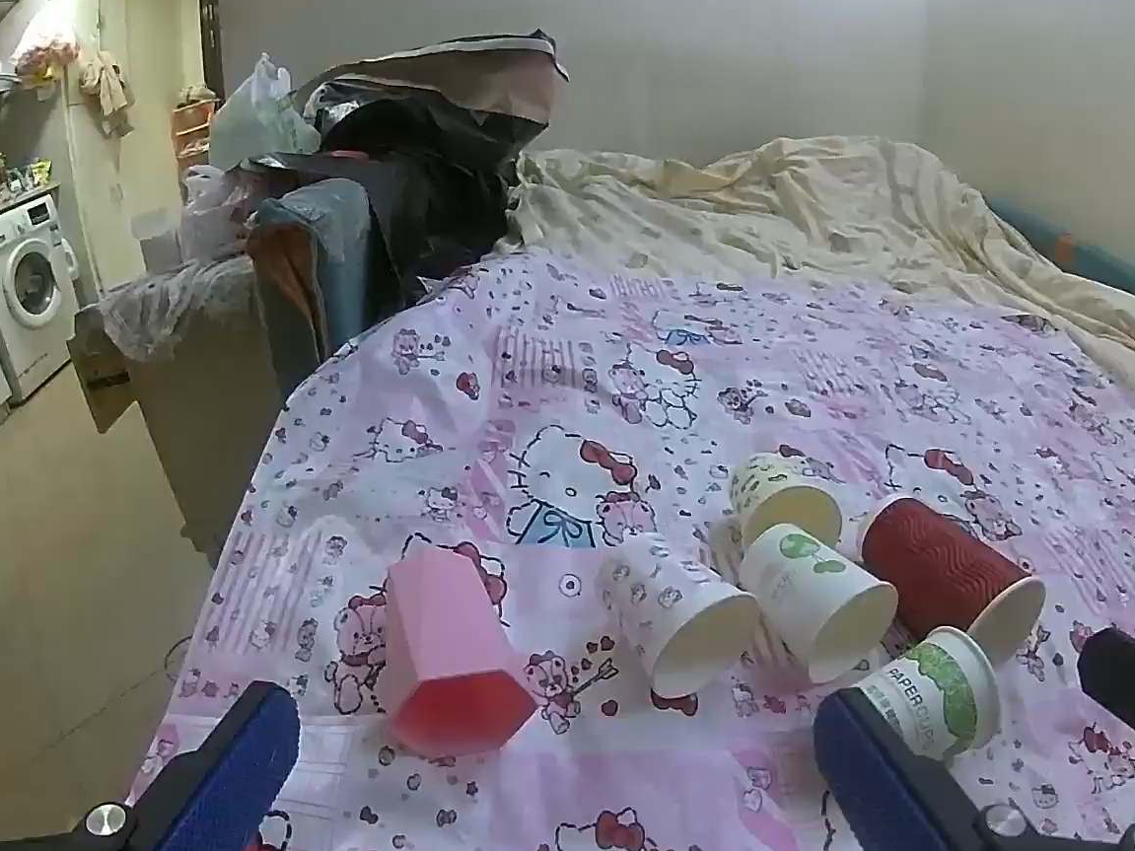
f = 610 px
The arm must reach the pink faceted cup near [450, 661], starting from the yellowish cup near [778, 494]; which direction across the image is that, right or left?
Left

Suppose a sheet of paper hides the photo's left half. Would most of the yellowish cup near [778, 494] be hidden?
No

If I tell you to grab whichever is farther left in the image, which do you take, the red ribbed cup near [945, 574] or the patterned white cup near [678, 612]?
The patterned white cup

After swapping the positions of the patterned white cup near [678, 612] and the pink faceted cup near [450, 661] in an editor, which side of the patterned white cup near [678, 612] is the pink faceted cup near [450, 661] on, left or right?
Right

